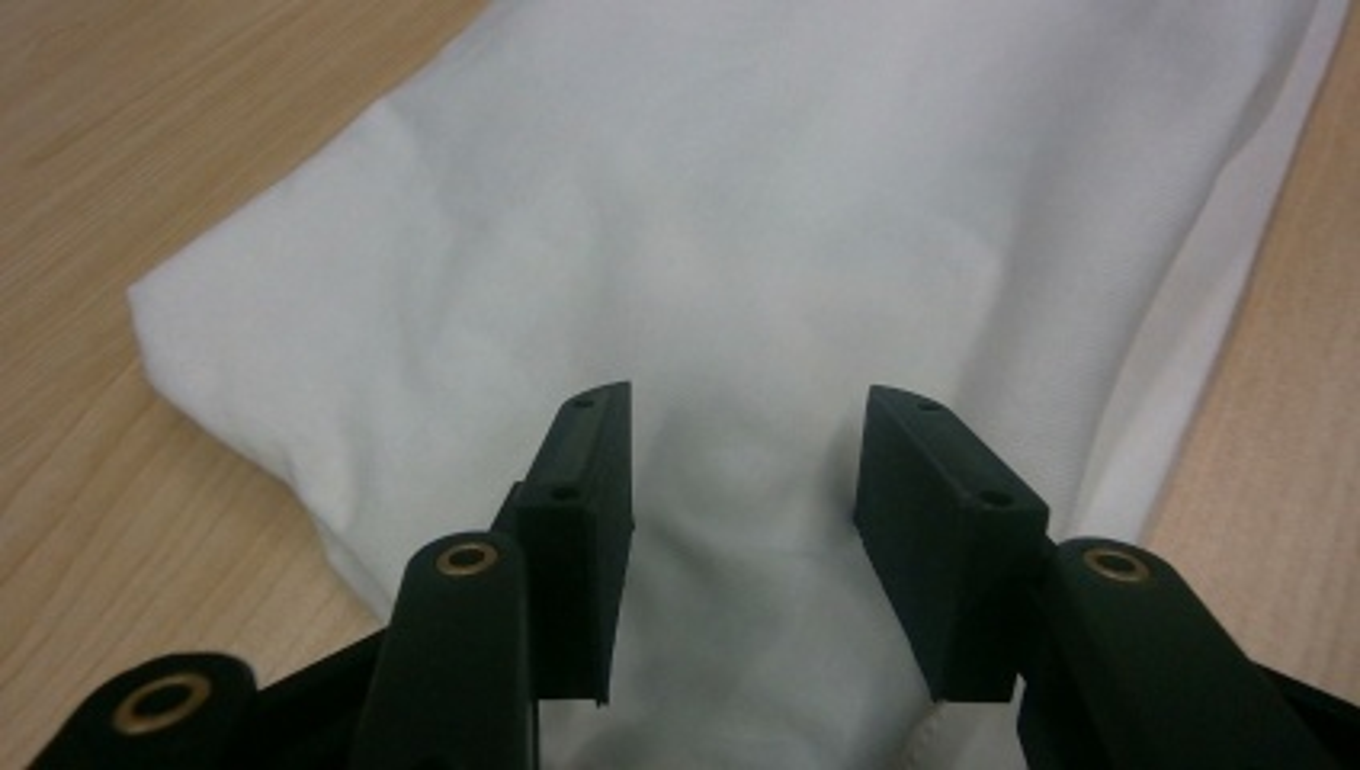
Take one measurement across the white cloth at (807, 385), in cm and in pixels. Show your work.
Actual size ≈ 19.2 cm
Opposite edges: (158, 385), (1198, 385)
Size in pixels = 1198 - 158 = 1040 px
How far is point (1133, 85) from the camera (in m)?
0.15
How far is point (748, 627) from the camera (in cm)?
10.6
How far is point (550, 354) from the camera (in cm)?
13.4
